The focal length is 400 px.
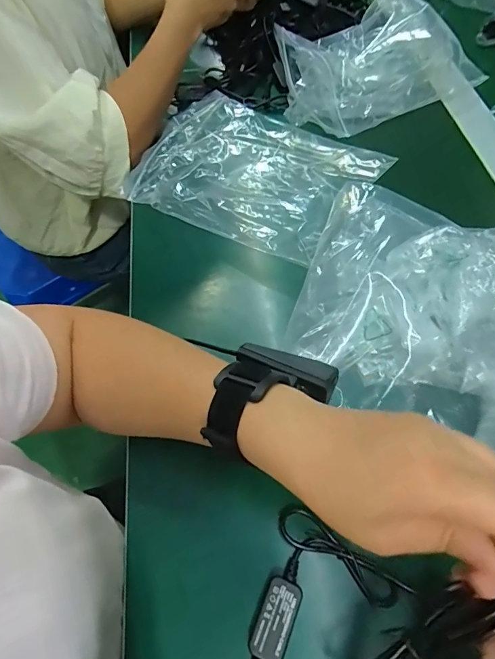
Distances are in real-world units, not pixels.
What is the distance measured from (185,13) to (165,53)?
1.86 inches

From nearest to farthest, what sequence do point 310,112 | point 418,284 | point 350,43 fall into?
point 418,284, point 310,112, point 350,43

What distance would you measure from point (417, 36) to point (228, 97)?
0.775 ft

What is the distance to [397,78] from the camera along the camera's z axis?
484 mm

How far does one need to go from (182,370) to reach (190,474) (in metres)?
0.088

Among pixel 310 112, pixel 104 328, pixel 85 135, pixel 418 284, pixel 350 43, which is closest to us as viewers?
pixel 104 328

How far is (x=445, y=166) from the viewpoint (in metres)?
0.545

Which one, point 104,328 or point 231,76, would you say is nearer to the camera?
point 104,328

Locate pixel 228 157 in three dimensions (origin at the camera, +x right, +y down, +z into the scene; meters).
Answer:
(-0.022, -0.200, 0.453)

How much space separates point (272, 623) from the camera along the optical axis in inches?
9.61

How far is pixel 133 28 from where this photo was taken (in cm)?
63.6

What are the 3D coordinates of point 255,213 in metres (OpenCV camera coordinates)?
(0.008, -0.124, 0.417)

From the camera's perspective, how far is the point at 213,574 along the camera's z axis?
0.299m

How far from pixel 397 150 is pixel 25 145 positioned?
1.489ft

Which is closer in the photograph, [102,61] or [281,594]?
[281,594]

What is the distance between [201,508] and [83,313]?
0.573 ft

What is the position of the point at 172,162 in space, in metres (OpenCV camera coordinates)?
(-0.082, -0.185, 0.432)

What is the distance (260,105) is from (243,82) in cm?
5.7

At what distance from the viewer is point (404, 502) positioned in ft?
0.545

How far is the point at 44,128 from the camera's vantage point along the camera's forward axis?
36.1cm

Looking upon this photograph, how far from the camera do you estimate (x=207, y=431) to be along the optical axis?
0.226 meters

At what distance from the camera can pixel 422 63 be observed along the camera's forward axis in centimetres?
47.7

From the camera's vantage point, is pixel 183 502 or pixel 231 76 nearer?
pixel 183 502
